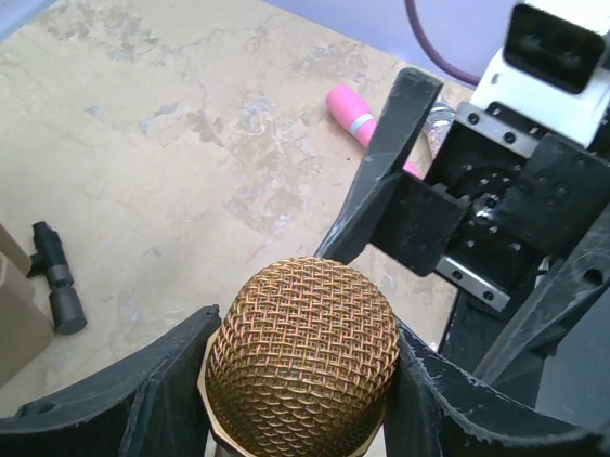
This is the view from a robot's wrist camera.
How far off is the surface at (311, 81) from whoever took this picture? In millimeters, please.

702 millimeters.

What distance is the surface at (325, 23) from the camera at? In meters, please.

Maybe 0.79 meters.

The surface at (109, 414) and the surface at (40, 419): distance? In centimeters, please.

Just about 1 centimeter.

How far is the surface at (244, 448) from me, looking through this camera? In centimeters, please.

That's 10 centimeters.

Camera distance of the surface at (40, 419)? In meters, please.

Roughly 0.06 meters.

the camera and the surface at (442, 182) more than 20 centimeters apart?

yes

